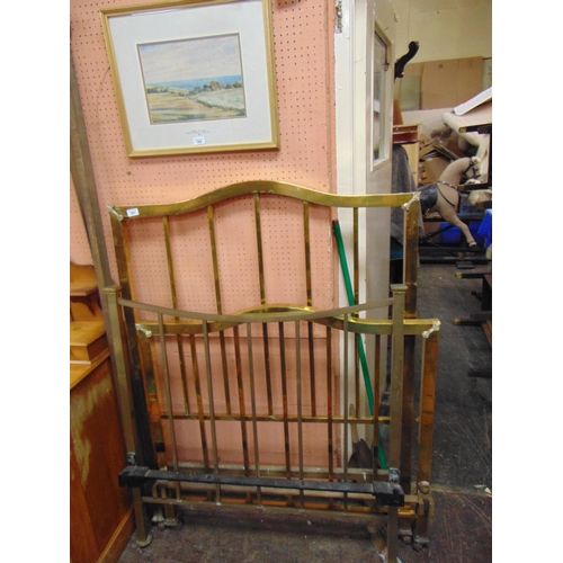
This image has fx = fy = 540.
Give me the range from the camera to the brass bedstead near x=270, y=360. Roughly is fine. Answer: about 232cm
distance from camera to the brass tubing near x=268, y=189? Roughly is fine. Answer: about 205cm
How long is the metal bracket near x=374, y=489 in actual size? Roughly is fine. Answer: about 109cm
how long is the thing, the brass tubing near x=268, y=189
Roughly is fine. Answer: about 114cm
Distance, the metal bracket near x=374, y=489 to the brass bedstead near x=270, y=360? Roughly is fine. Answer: about 67cm
